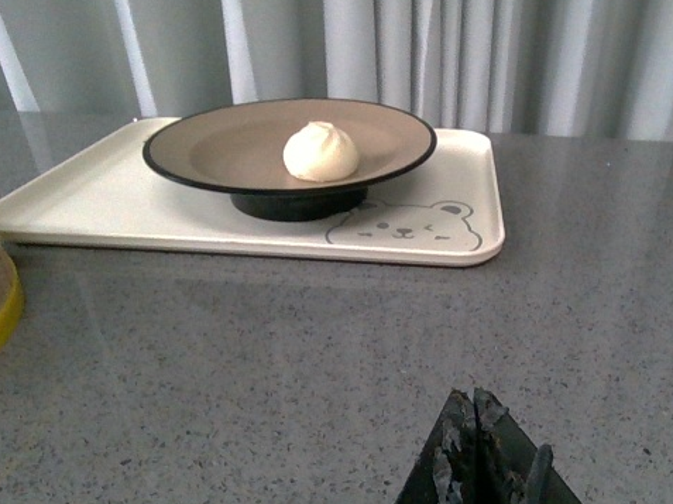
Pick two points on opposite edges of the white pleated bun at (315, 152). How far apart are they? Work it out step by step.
Physical size ≈ 5.8 cm
Endpoints: (282, 152), (357, 152)
Size in pixels = 357 − 282 = 75 px
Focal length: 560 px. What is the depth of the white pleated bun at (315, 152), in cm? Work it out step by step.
Depth = focal length × physical size / size in pixels = 560 × 5.8 / 75 = 43.3 cm
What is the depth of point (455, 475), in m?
0.07
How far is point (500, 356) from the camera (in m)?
0.30
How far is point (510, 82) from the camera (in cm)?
62.2
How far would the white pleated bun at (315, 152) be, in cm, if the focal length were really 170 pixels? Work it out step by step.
Depth = focal length × physical size / size in pixels = 170 × 5.8 / 75 = 13.1 cm
